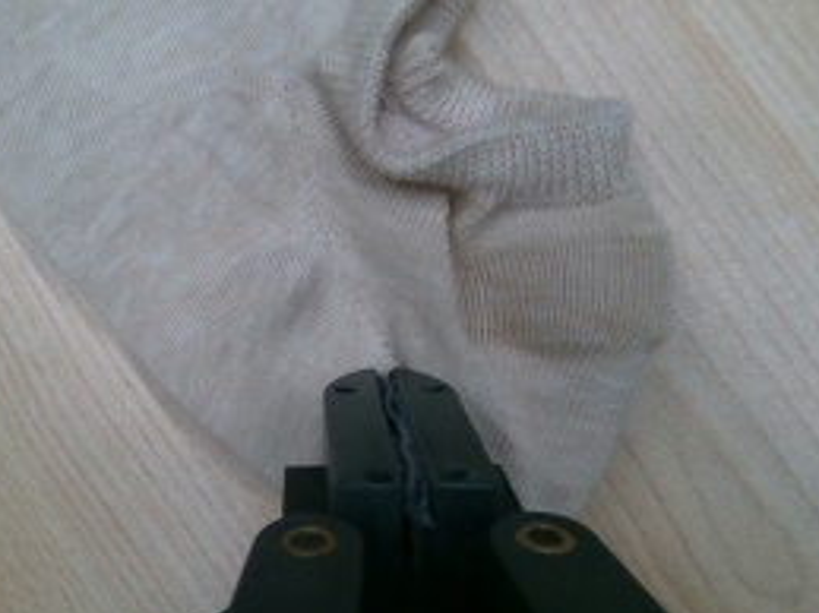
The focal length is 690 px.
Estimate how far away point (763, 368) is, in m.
0.107
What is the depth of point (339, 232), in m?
0.115
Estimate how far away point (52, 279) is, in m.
0.122
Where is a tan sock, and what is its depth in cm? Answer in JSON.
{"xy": [317, 213], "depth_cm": 11.6}
